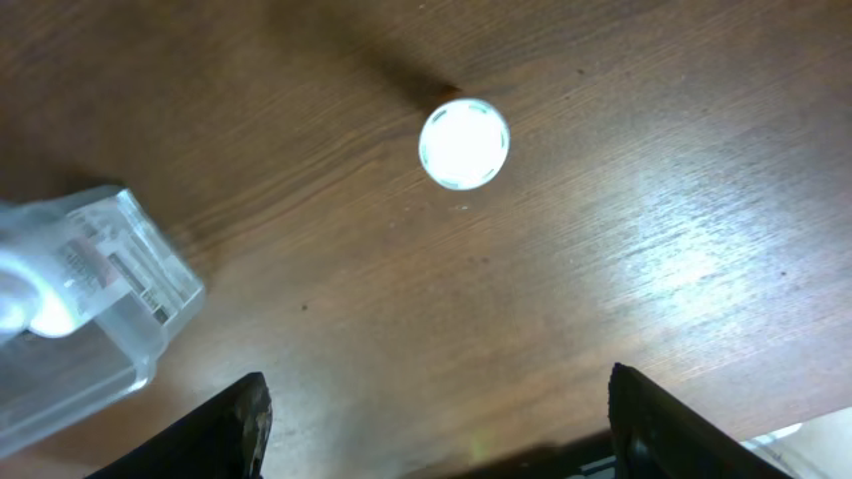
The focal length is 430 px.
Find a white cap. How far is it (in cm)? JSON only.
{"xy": [466, 128], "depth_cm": 16.3}
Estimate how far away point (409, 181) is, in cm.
31.2
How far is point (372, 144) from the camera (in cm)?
30.3
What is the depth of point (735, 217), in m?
0.31
